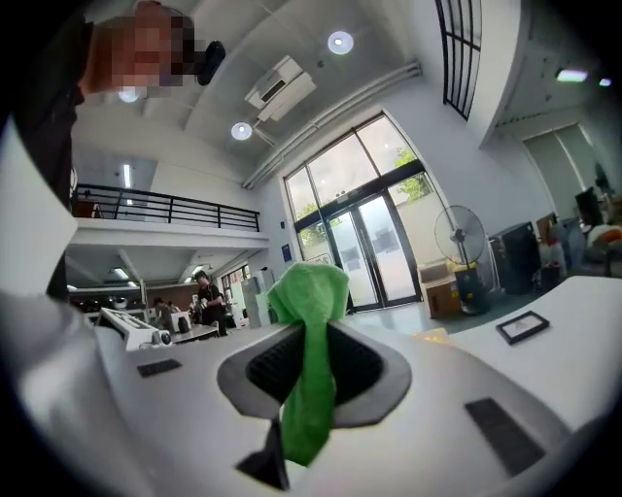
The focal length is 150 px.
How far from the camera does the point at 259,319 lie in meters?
3.87

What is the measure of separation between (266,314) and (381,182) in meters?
4.31

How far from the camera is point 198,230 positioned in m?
2.81

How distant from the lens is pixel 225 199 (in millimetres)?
3863

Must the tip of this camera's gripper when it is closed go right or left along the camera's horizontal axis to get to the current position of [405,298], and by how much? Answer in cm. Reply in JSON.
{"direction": "right", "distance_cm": 180.2}

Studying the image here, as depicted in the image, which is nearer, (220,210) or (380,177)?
(380,177)

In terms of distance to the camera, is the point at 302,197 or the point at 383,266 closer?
the point at 383,266

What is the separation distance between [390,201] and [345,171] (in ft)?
4.49

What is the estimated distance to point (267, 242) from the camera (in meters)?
4.41

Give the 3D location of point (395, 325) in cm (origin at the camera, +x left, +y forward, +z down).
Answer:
(-121.5, 193.3, 121.8)

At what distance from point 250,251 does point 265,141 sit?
3596mm

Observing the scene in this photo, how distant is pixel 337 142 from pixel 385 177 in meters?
1.78

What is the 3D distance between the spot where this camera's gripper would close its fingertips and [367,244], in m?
3.14

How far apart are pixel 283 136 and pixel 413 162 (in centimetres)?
385.4

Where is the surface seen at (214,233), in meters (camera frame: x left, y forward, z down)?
(2.464, 3.117, -0.323)

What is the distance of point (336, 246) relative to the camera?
11.238ft

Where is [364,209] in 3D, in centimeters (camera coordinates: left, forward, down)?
(-108.5, 310.5, -83.7)

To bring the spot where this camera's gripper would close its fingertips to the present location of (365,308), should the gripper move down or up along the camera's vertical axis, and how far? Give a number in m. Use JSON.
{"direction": "down", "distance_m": 1.302}

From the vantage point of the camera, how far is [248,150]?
4200mm

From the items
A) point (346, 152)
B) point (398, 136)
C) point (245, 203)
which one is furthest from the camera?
point (245, 203)

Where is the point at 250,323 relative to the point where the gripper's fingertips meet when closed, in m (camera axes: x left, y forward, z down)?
(2.083, 3.994, 2.397)

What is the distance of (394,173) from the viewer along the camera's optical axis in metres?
2.71

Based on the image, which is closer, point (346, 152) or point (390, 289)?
point (390, 289)

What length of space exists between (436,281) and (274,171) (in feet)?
16.51

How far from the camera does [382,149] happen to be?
2874 millimetres

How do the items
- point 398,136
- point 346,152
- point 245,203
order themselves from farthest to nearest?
point 245,203 → point 346,152 → point 398,136

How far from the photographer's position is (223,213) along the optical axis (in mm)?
3656
